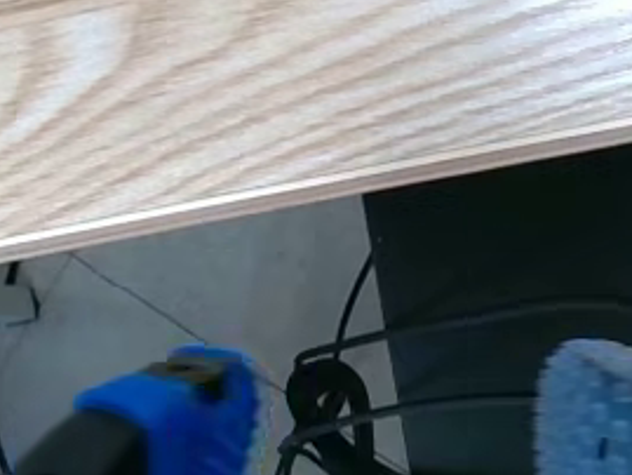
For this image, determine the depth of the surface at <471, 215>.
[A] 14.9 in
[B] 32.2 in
[A] 14.9 in

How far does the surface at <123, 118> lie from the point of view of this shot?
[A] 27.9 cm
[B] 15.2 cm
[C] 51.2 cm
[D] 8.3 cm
[B] 15.2 cm

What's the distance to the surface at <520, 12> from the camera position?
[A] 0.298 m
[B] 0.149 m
[B] 0.149 m

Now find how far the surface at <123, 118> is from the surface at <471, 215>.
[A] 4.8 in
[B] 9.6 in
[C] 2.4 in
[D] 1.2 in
[B] 9.6 in

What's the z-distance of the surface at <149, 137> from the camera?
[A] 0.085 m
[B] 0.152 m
[B] 0.152 m

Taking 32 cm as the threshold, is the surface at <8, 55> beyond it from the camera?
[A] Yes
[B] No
[B] No

